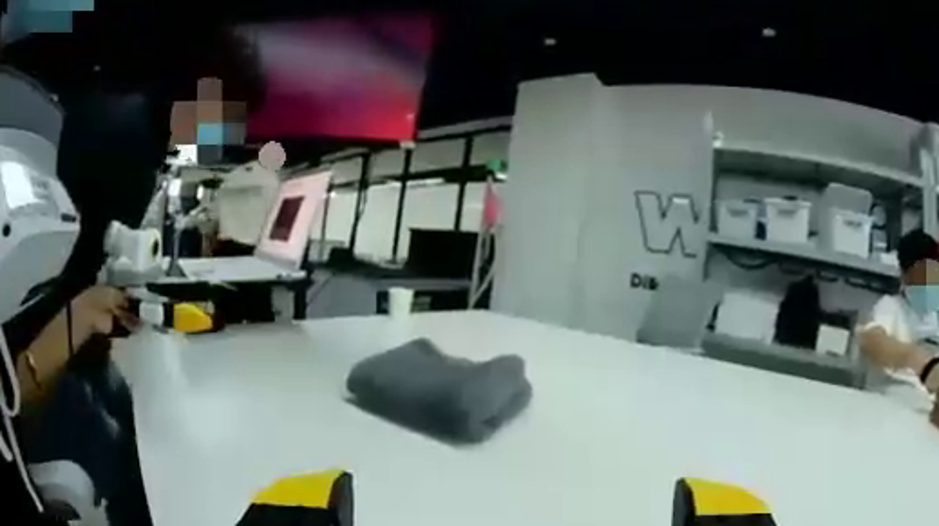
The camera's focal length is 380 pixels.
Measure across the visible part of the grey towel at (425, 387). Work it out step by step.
Physical span: about 23.1 cm
Edge pixels: (349, 373), (523, 406)
Span in the image = sqrt((523 - 349)^2 + (406 - 373)^2) = 177 px
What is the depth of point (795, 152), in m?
1.573
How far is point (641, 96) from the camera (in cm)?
263.4
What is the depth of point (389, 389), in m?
0.437
